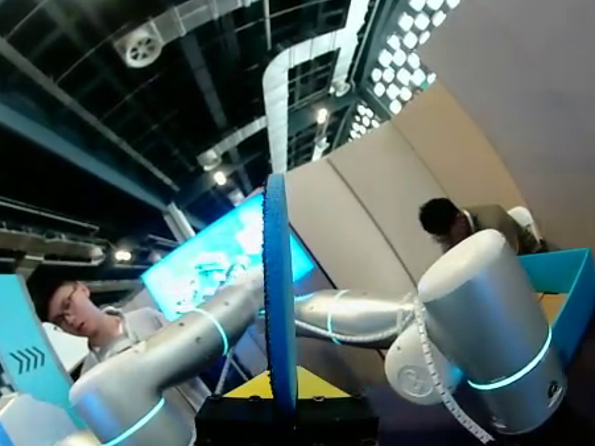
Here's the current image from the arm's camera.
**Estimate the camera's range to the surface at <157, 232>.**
6.94 metres

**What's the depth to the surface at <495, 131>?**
1.23 metres

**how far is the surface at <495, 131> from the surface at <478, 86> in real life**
0.27 metres

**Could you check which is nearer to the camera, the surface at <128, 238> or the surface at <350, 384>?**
the surface at <350, 384>

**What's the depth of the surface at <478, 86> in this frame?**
1.16 metres

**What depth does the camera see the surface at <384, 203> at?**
2.31 metres

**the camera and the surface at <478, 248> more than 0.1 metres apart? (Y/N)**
Y

